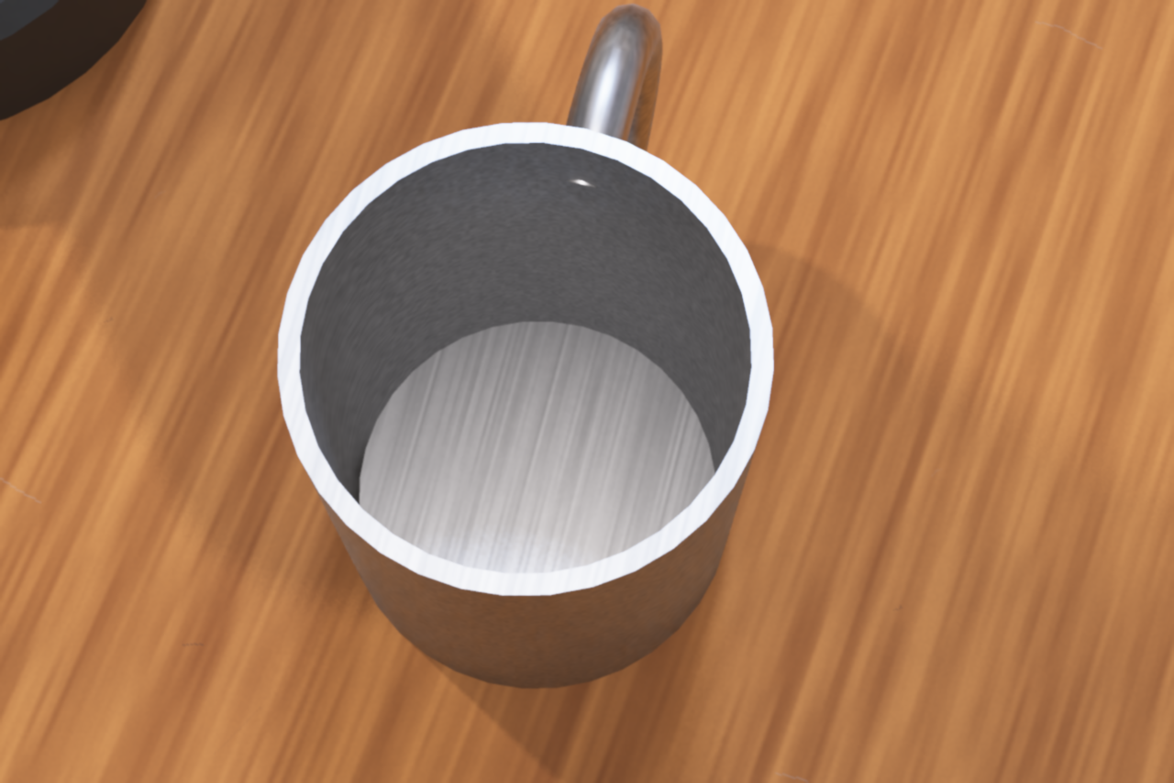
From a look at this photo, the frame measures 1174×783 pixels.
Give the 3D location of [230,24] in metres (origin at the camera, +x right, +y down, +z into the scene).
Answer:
(-0.069, -0.071, 0.405)

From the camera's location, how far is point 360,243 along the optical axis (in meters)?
0.31

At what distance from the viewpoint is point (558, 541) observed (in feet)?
1.22

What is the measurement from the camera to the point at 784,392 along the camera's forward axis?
0.38 metres

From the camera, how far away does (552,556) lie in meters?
0.37

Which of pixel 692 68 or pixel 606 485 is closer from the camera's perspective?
pixel 606 485

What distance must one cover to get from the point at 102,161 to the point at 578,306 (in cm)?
9.8

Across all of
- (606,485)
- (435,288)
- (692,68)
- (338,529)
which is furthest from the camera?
(692,68)

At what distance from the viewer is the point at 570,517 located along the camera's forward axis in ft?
1.23

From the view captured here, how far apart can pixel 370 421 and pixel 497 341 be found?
0.03 meters

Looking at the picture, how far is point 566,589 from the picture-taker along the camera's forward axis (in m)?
0.28

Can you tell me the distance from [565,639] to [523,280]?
70 millimetres

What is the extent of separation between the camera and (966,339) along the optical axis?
387 millimetres

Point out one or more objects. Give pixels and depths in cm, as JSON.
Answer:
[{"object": "mug", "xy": [532, 382], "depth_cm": 38.0}]

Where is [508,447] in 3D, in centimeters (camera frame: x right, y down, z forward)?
(-1.4, 1.0, 37.7)

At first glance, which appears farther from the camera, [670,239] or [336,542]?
[336,542]

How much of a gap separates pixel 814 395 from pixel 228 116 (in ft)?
0.40

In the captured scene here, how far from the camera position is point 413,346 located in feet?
1.21
